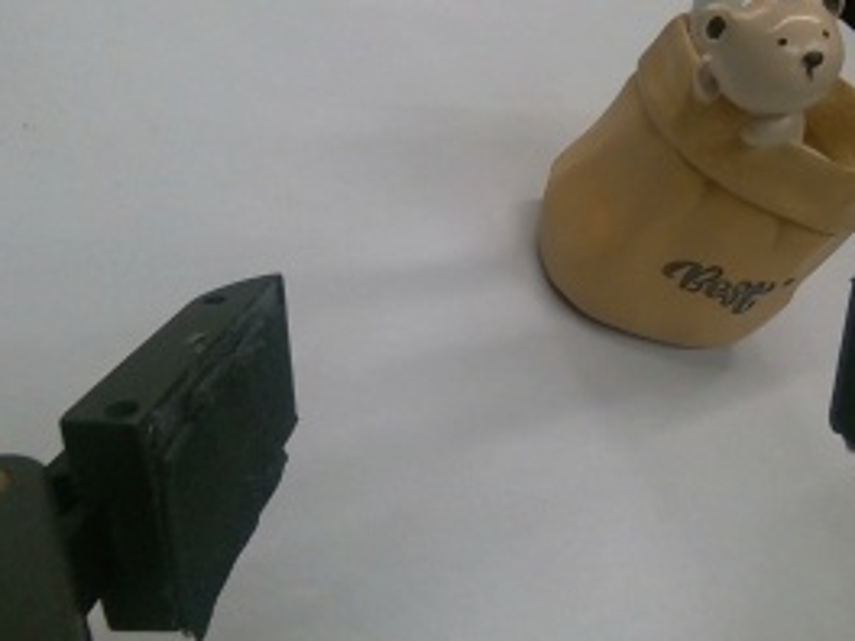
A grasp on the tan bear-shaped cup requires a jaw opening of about 94 mm.
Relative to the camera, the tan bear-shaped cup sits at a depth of 168 mm.
